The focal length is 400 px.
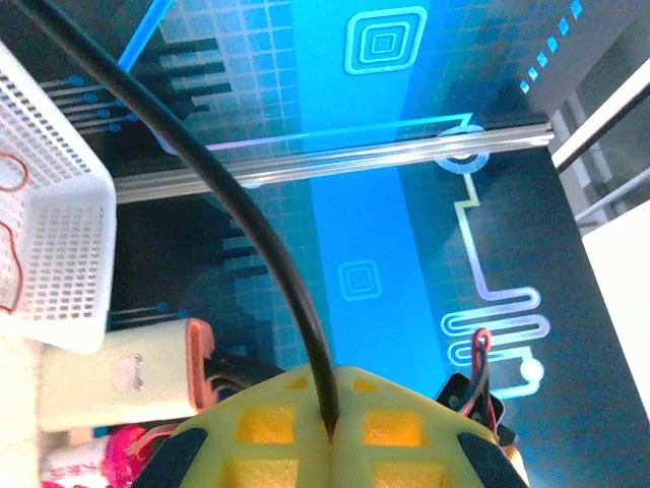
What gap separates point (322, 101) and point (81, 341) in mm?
508

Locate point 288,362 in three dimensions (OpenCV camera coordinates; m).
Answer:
(-0.066, 0.217, 0.721)

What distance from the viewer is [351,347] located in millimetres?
728

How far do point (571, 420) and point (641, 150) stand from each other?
2.16 metres

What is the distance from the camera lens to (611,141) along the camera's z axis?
2.37 m

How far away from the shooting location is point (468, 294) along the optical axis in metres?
0.76

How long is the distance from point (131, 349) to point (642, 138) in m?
2.68

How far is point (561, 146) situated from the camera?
2459 millimetres

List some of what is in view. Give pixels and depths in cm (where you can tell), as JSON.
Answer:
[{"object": "white basket", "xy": [56, 244], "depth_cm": 52.8}, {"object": "black cable", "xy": [265, 244]}]

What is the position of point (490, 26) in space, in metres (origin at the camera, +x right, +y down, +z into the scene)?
(0.246, -0.322, 0.583)

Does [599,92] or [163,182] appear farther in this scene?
[599,92]

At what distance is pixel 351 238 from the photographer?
796mm

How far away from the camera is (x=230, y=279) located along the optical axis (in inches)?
30.39

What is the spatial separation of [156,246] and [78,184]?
256mm

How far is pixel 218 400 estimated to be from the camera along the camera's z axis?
698 millimetres

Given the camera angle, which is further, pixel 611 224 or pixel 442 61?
pixel 611 224

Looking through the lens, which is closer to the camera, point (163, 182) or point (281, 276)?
point (281, 276)

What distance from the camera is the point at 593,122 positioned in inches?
85.55
